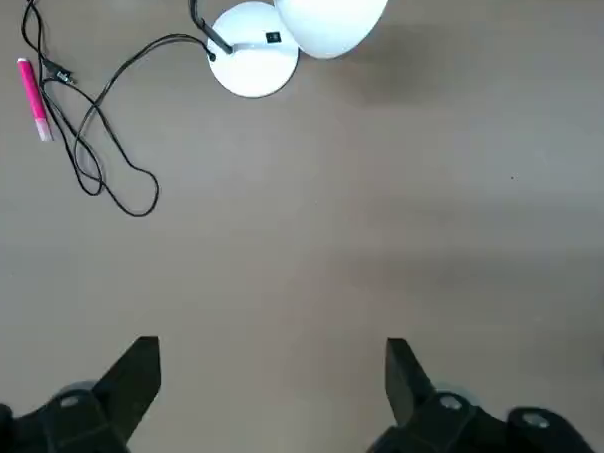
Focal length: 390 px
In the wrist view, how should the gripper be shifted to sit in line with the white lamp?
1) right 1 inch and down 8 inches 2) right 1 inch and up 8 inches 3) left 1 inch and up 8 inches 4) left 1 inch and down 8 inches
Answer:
2
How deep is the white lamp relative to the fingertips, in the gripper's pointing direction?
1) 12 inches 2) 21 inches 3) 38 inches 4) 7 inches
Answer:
4
